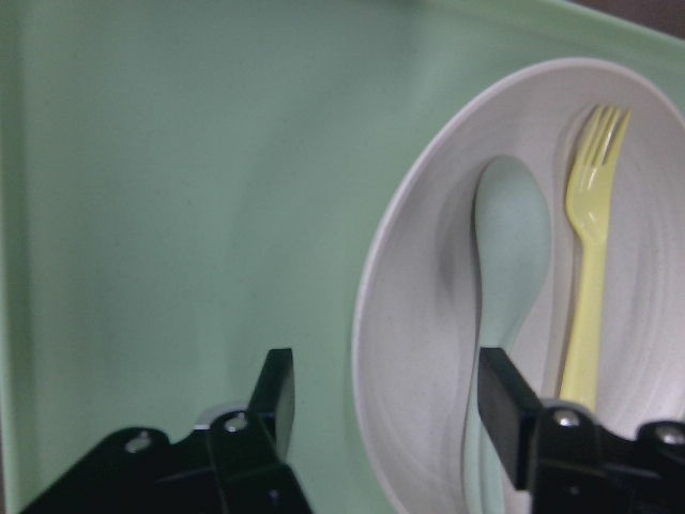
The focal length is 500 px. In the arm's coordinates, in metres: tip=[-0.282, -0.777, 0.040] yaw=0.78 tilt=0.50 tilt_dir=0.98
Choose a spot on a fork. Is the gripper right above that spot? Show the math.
Fork: at (585, 311)
Where the gripper would land: (353, 356)
Error right in the image ≈ 0.113 m
Error up in the image ≈ 0.005 m
Image right, in the arm's axes = (cos(yaw), sin(yaw)) = (cos(0.78), sin(0.78)) = (0.711, 0.703)
Image up, in the arm's axes = (-sin(yaw), cos(yaw)) = (-0.703, 0.711)
Move = error right × image right + error up × image up = 0.113 × (0.711, 0.703) + 0.005 × (-0.703, 0.711) = (0.077, 0.083) m
Target = tip + move = (-0.282, -0.777) + (0.077, 0.083) = (-0.205, -0.694) m
Distance to move = √(0.077² + 0.083²) = 0.113 m
Lined up (within 0.02 m)? 0.113 ≥ 0.02, so no
